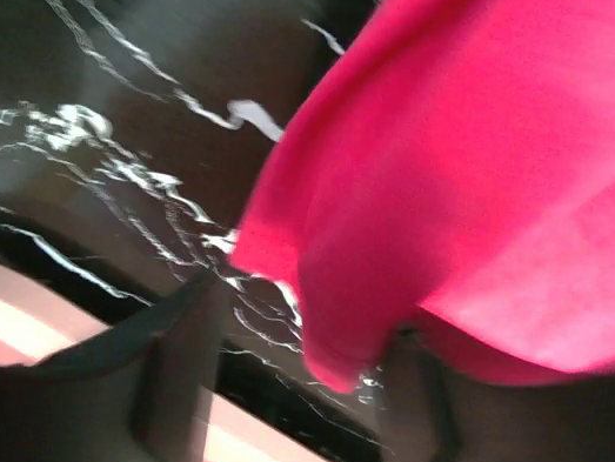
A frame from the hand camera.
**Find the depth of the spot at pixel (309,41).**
Somewhere near 10.6 cm.

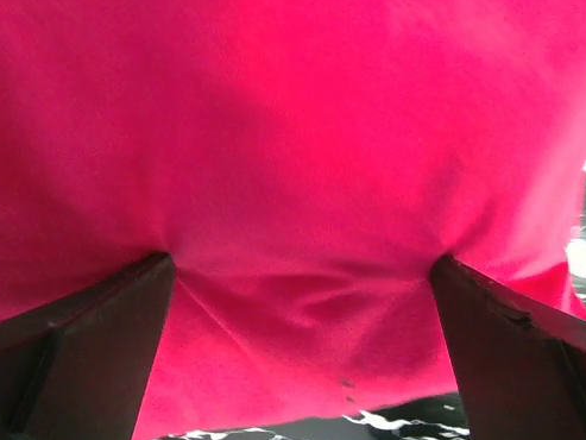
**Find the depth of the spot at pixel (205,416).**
Somewhere near 17.0 cm.

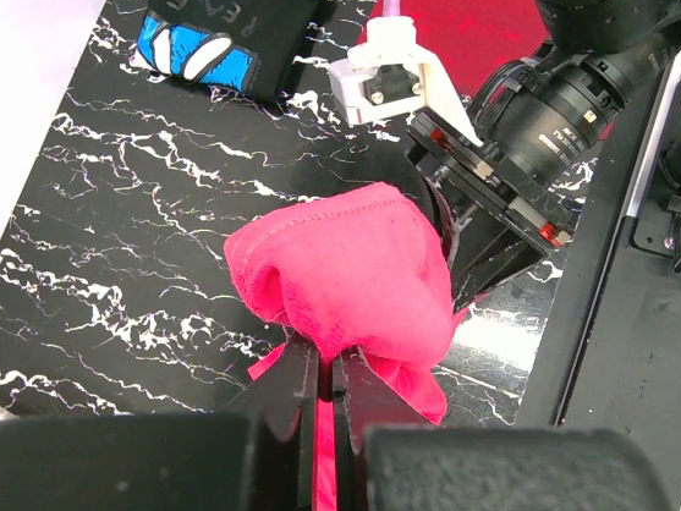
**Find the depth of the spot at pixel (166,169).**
Somewhere near 62.2 cm.

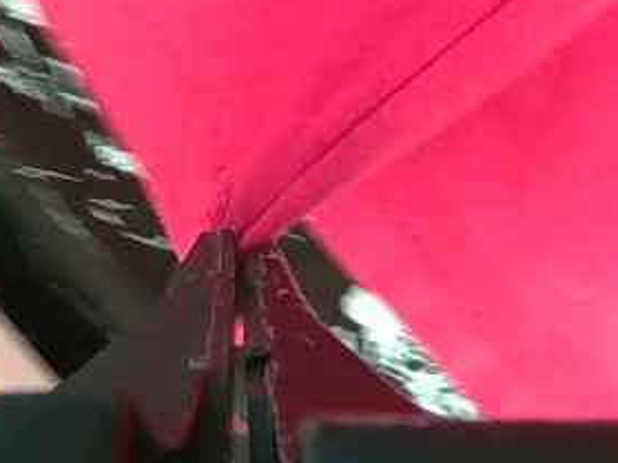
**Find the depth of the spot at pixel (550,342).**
Somewhere near 18.1 cm.

